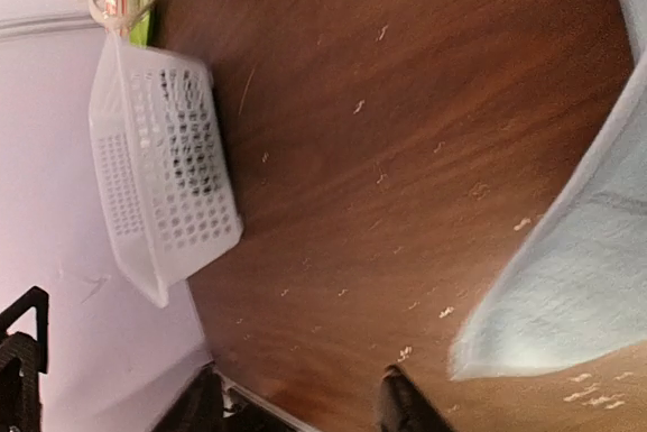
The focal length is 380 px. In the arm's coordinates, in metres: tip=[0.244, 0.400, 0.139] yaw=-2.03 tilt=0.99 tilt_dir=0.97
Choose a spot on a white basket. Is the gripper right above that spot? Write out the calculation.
White basket: at (162, 175)
Going straight down, the gripper lands at: (515, 252)
Gap right in the image ≈ -0.258 m
Gap up in the image ≈ -0.005 m, ignoring height (the point only appears above the landing spot because of the viewpoint)
Image right, in the arm's axes = (cos(yaw), sin(yaw)) = (cos(-2.03), sin(-2.03)) = (-0.443, -0.896)
Image up, in the arm's axes = (-sin(yaw), cos(yaw)) = (0.896, -0.443)
Move = gap right × image right + gap up × image up = -0.258 × (-0.443, -0.896) + (-0.005) × (0.896, -0.443) = (0.110, 0.233) m
Goal = tip + move = (0.244, 0.400) + (0.110, 0.233) = (0.354, 0.633) m
Length of the move = √(0.110² + 0.233²) = 0.258 m
Lined up (within 0.02 m)? 0.258 ≥ 0.02, so no
